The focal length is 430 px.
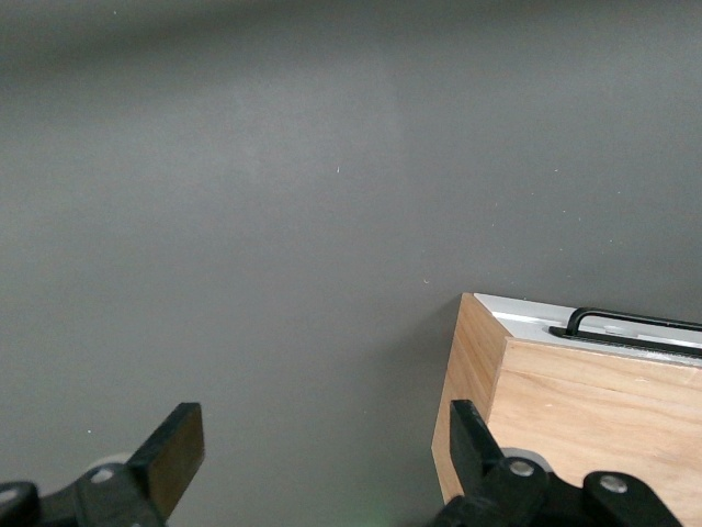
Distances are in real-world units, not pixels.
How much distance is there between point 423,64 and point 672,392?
19.05 inches

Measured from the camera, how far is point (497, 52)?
0.57 meters

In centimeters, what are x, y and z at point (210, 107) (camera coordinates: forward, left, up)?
(59.3, 20.2, 22.6)

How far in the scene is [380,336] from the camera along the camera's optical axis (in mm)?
639

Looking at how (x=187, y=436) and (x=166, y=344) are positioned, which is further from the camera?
(x=166, y=344)

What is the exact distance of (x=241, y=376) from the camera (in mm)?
657

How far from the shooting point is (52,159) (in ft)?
2.01

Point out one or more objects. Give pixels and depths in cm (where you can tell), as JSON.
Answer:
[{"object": "handle", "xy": [631, 321]}, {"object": "box", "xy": [570, 407], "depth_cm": 42.6}]

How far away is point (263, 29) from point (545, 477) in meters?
0.63

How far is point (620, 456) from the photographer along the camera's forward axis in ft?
1.42

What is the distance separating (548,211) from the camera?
60.0cm

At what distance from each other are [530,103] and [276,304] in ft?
1.50

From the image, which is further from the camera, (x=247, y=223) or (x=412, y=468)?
(x=412, y=468)

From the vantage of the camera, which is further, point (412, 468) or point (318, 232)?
point (412, 468)

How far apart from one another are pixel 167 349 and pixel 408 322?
0.37m

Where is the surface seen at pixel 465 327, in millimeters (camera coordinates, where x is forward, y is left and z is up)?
(577, -151, -81)

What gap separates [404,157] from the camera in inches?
23.44

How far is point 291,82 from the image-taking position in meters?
0.58
